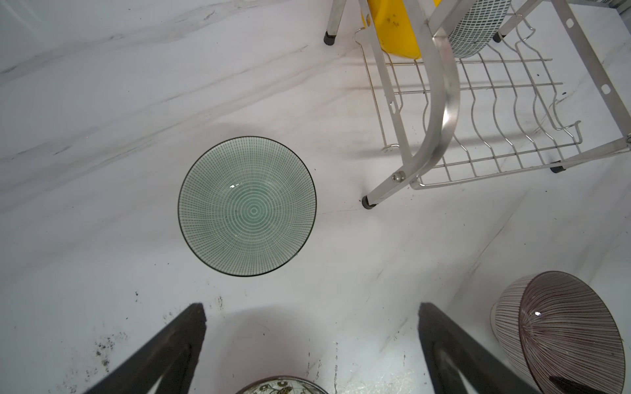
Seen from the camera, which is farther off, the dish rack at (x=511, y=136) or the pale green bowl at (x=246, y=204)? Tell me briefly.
It's the dish rack.

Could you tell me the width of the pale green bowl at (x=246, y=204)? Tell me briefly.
Looks like 11.3 cm.

